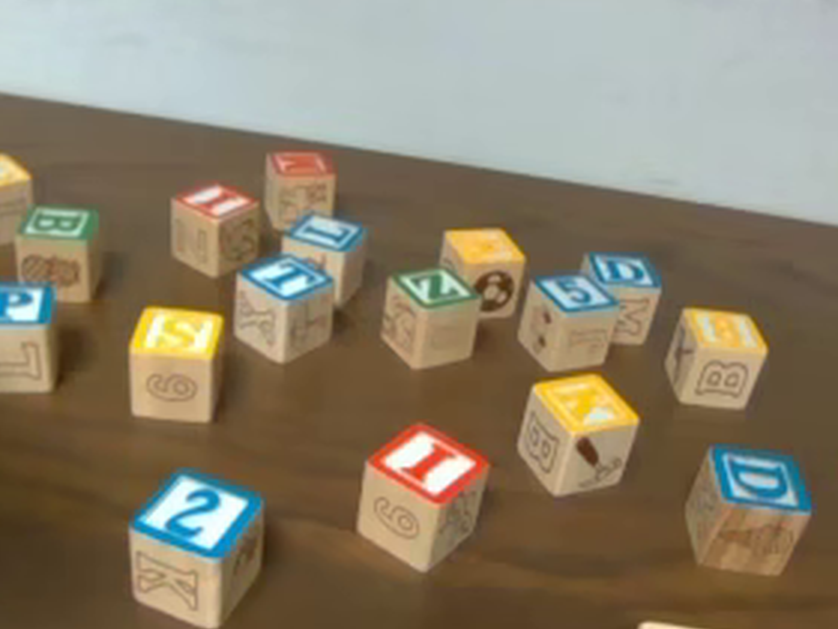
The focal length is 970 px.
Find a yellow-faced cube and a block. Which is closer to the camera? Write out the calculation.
Yellow-faced cube: at (579, 420), depth ≈ 34.4 cm
Block: at (426, 477), depth ≈ 30.9 cm
Depths: 30.9 < 34.4
Answer: block
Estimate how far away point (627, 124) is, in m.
0.577
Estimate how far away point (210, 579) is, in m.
0.274
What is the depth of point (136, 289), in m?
0.435
